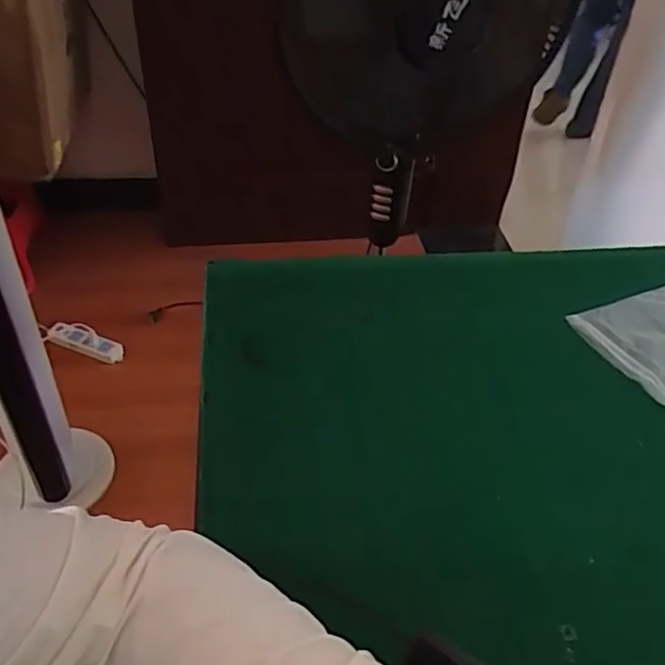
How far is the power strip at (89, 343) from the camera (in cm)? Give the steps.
Edge pixels: (48, 328), (123, 357)
Real span ≈ 20.6 cm
Span in pixels = √((123 - 48)² + (357 - 328)²) = 80 px
Focal length ≈ 650 px
Depth = focal length × real span / span in pixels = 650 × 20.6 / 80 = 167.4 cm
